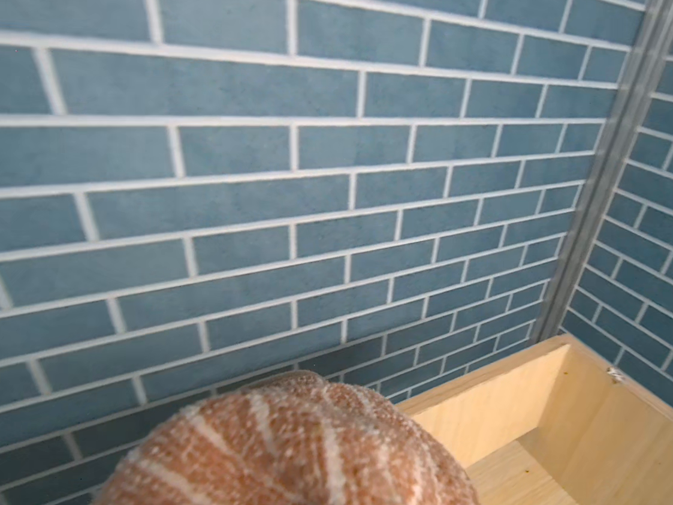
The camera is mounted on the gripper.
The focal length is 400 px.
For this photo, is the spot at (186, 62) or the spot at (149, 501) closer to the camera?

spot at (149, 501)

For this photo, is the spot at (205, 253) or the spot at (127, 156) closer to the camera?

spot at (127, 156)

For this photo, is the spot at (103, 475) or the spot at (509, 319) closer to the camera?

spot at (103, 475)

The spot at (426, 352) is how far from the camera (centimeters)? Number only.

60.1

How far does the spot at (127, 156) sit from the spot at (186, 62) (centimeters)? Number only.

7.4

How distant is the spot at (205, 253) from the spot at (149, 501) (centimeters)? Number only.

30.2

